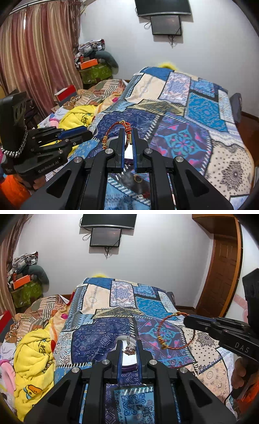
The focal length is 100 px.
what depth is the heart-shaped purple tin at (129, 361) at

22.2 centimeters

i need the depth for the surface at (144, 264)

133.6 centimeters

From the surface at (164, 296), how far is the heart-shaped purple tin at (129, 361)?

73.0 centimeters

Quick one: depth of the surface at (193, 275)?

157.0 centimeters

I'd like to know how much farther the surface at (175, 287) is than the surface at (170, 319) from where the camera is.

111.3 centimeters

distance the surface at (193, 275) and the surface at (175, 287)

51.6 centimeters

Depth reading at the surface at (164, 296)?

81.9 centimeters

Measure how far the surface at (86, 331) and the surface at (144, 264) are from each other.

139.9 centimeters

